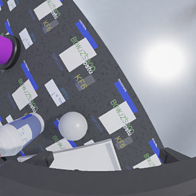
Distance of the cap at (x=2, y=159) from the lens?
about 28.0 cm
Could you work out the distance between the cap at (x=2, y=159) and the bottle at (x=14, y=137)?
about 24.4 cm
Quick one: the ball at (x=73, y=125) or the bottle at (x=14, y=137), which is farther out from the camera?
the ball
